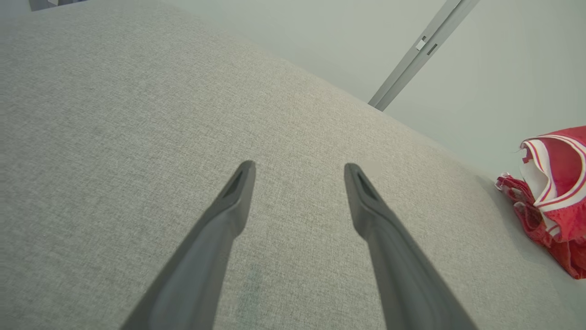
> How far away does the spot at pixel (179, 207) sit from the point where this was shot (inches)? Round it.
6 in
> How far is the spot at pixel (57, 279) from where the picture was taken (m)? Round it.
0.11 m
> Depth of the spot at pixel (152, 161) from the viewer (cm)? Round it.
16 cm
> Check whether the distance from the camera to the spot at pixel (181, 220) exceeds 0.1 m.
Yes
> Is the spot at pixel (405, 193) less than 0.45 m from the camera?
Yes
